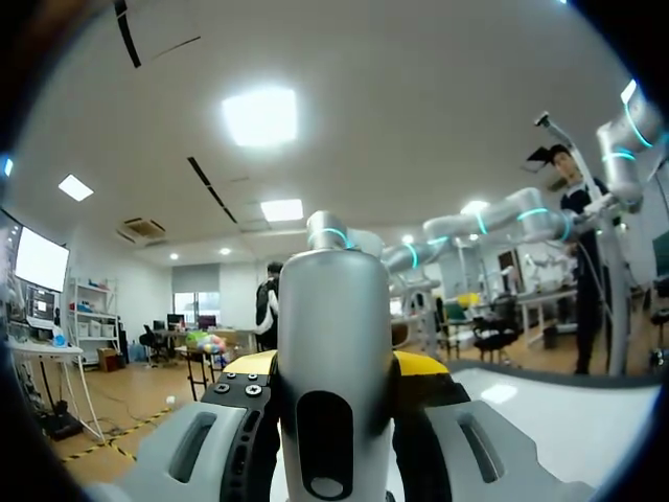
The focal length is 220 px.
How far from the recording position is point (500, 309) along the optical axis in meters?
2.270

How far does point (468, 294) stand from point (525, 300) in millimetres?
1864

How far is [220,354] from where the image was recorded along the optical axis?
1.616 metres

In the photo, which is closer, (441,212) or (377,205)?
(377,205)

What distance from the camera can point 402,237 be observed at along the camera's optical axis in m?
4.870

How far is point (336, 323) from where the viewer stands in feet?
0.259

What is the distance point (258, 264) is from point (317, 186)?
9.152 feet

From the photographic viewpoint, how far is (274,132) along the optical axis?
1.696 m

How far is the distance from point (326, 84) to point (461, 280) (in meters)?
4.842

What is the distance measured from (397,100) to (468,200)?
104.92 inches

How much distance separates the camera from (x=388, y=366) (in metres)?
0.082

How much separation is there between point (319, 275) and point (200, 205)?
11.203ft

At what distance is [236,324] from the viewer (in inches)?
172.01

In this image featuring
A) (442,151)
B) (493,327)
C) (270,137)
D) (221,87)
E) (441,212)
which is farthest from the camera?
(441,212)

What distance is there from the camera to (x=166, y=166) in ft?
5.804

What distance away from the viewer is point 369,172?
2.640 meters

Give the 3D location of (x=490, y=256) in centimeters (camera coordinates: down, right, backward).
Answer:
(-3.9, 374.6, -458.0)

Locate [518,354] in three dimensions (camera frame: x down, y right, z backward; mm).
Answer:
(1371, 2567, -2167)

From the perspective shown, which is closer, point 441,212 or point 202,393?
point 202,393

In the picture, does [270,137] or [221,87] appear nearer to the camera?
[221,87]

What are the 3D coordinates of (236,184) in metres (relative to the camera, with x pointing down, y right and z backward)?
(-0.932, -1.300, -2.478)

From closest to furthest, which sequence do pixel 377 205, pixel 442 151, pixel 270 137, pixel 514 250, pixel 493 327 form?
pixel 270 137 < pixel 493 327 < pixel 442 151 < pixel 377 205 < pixel 514 250

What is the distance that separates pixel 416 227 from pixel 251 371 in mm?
4818
